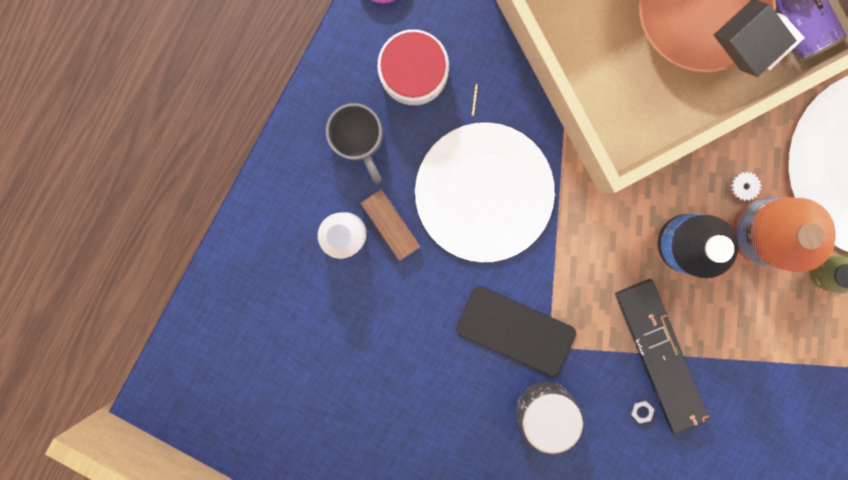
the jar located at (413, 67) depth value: 8.1 ft
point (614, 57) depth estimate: 8.5 ft
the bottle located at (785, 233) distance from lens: 7.7 ft
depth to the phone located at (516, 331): 8.6 ft
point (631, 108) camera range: 8.5 ft
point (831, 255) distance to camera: 8.4 ft
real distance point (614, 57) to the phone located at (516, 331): 1.2 ft
